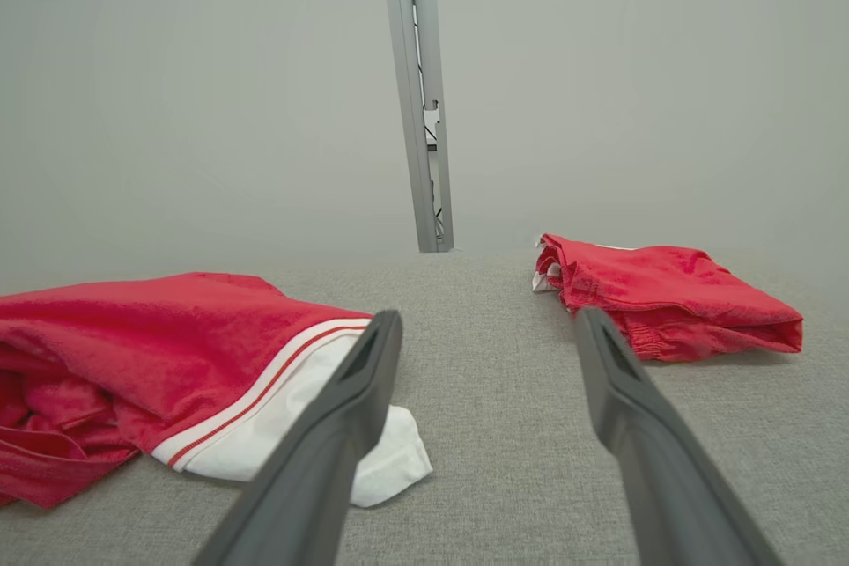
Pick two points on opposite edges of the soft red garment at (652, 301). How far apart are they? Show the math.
Actual span ≈ 16.4 cm
Edges: (560, 293), (801, 316)
Span in the image = √((801 − 560)² + (316 − 293)²) = 242 px
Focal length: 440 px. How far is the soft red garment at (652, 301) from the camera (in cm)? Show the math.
Distance from the camera = focal length × actual span / span in the image = 440 × 16.4 / 242 = 29.8 cm
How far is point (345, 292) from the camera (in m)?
0.41
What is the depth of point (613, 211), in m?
0.81
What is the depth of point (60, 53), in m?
0.67
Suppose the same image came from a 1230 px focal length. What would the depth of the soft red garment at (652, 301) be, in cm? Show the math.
Distance from the camera = focal length × actual span / span in the image = 1230 × 16.4 / 242 = 83.4 cm
